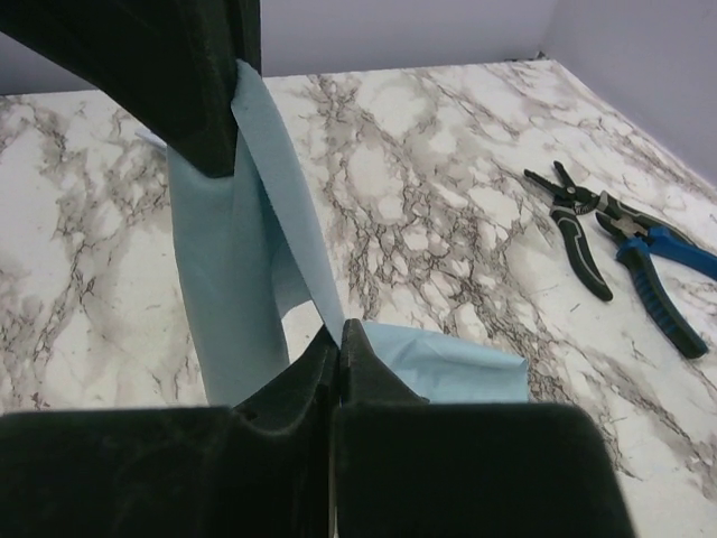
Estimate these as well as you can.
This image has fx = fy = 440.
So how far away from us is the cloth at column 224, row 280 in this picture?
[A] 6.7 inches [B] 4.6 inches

B

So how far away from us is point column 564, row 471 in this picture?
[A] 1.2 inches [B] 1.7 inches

A

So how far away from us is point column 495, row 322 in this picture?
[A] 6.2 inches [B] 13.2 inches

B

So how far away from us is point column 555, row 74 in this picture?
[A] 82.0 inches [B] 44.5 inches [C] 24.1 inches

C

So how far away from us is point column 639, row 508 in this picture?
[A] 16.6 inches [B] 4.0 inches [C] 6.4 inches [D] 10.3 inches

D

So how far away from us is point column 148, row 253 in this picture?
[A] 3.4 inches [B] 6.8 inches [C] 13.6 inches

C

